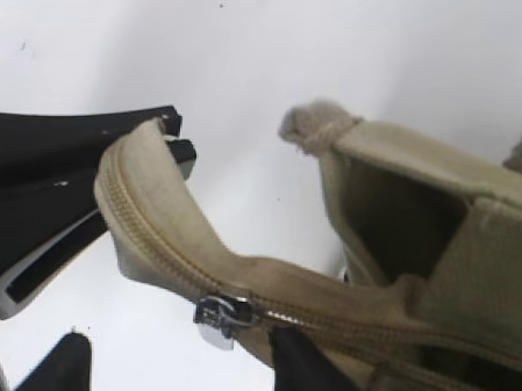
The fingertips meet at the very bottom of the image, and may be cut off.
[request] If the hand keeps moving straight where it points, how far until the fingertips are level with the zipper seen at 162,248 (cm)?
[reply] 1.1 centimeters
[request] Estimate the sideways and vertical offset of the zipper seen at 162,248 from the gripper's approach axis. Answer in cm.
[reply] 0.4 centimeters to the left and 2.5 centimeters up
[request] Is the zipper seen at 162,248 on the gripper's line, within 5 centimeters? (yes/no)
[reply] yes
